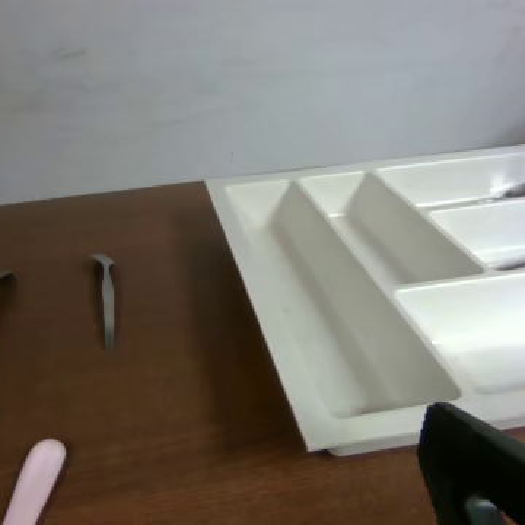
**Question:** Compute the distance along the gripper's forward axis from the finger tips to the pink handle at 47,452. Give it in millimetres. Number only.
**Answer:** 130

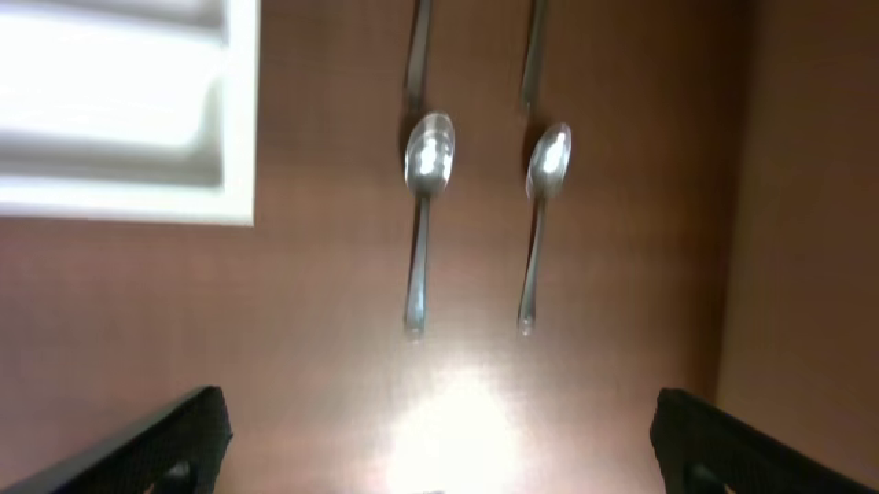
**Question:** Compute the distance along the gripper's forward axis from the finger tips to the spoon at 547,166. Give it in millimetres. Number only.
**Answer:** 352

